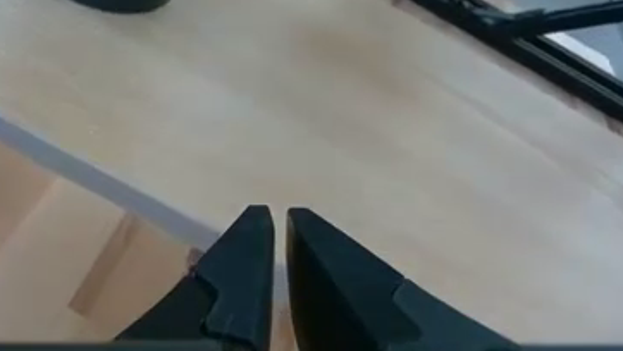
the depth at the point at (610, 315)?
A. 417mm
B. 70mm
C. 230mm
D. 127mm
C

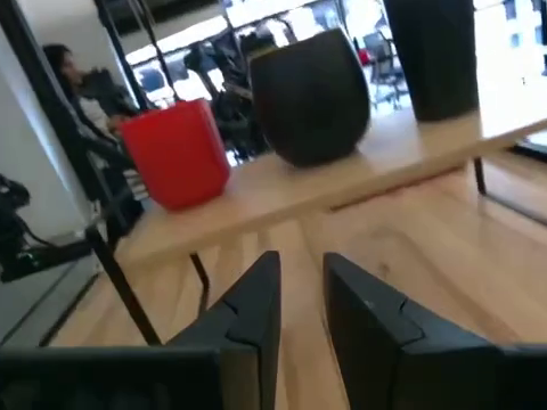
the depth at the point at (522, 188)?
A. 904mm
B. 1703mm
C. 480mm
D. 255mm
C

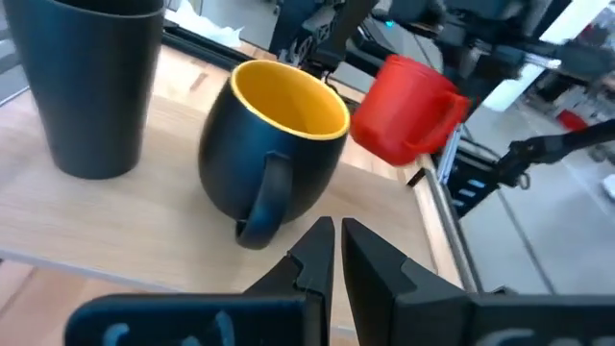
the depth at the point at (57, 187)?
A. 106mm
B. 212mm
B

